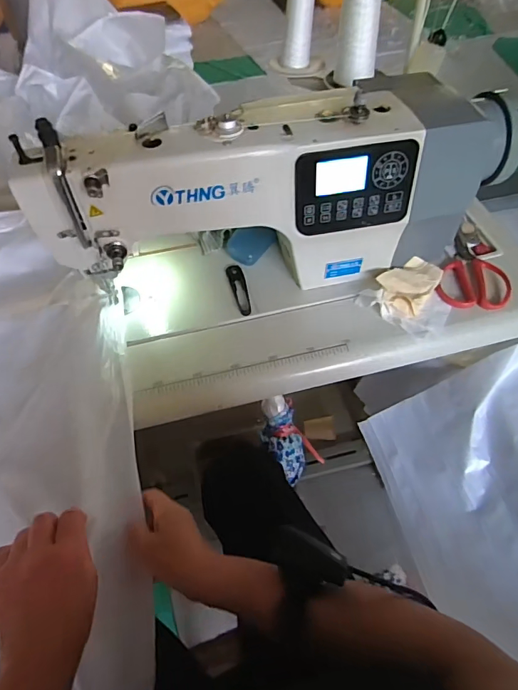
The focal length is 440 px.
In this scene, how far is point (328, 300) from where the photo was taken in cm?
64.0

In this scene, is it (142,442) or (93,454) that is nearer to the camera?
(93,454)

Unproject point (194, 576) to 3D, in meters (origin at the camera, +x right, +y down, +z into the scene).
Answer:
(-0.063, 0.228, 0.430)

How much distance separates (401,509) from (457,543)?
0.354 feet

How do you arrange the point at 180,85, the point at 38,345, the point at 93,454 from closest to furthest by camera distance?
the point at 93,454 < the point at 38,345 < the point at 180,85

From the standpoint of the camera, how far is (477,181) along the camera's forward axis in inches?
22.76

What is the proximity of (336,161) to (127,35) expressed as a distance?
209.1 cm

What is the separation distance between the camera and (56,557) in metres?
0.37

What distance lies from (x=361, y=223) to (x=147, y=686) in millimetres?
563

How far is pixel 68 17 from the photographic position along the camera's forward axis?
1.95 metres

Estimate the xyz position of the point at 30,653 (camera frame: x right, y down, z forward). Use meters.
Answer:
(-0.177, 0.239, 0.342)

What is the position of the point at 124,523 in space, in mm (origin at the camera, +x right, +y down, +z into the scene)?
(-145, 192, 475)

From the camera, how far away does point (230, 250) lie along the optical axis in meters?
0.69

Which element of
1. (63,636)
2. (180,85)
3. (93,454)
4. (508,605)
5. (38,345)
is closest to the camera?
(63,636)

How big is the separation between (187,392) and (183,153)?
0.28m

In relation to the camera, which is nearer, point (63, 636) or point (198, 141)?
point (63, 636)

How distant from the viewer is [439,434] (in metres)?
0.82

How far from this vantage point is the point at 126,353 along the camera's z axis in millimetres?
590

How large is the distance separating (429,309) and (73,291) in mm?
519

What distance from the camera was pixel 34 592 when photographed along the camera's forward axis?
35.4 centimetres

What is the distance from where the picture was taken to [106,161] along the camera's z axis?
46.9 cm

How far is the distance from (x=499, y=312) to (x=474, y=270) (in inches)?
3.18

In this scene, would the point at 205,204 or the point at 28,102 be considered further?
the point at 28,102
